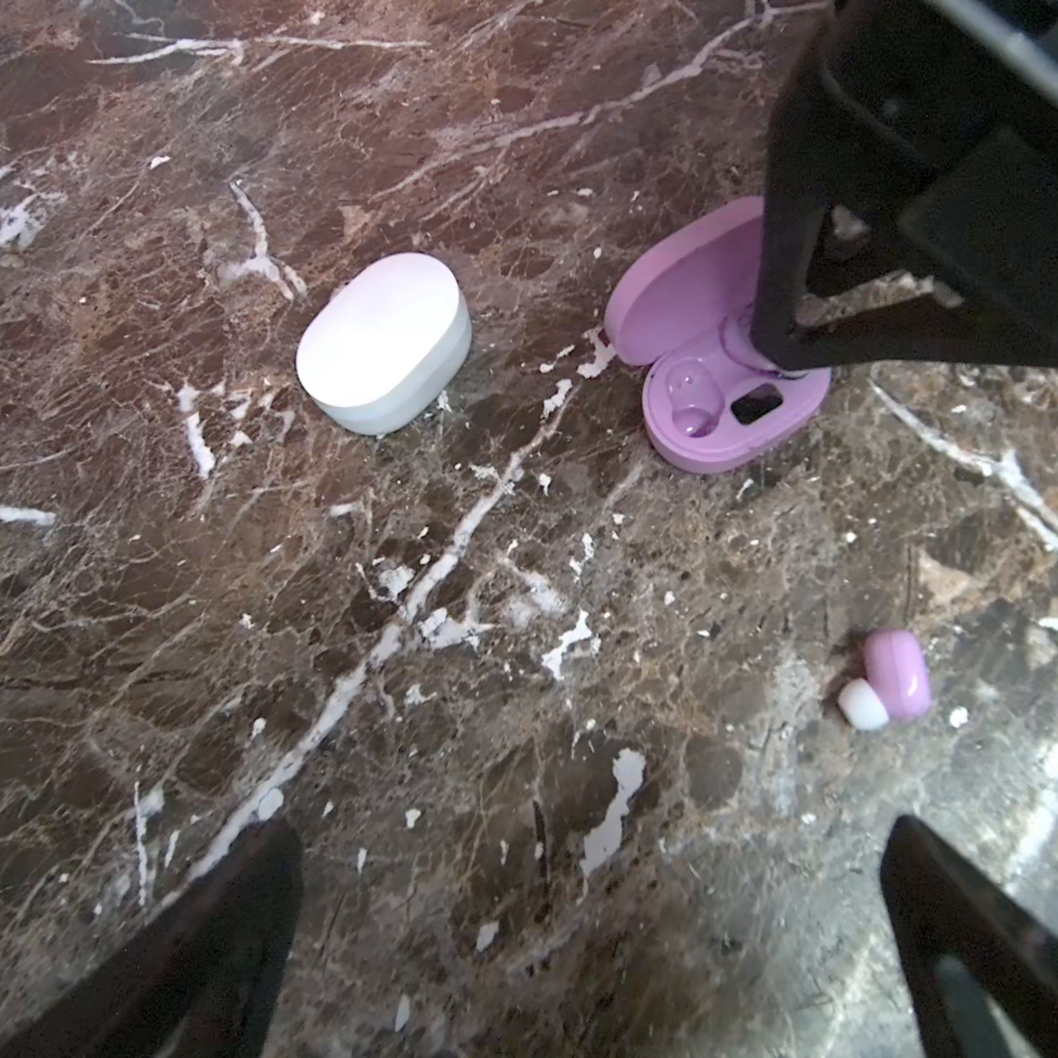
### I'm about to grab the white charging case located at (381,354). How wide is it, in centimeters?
The white charging case located at (381,354): about 5.8 cm.

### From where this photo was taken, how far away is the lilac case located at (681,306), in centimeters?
Looks like 17.4 cm.

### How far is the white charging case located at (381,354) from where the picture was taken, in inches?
The camera is 7.3 in from the white charging case located at (381,354).

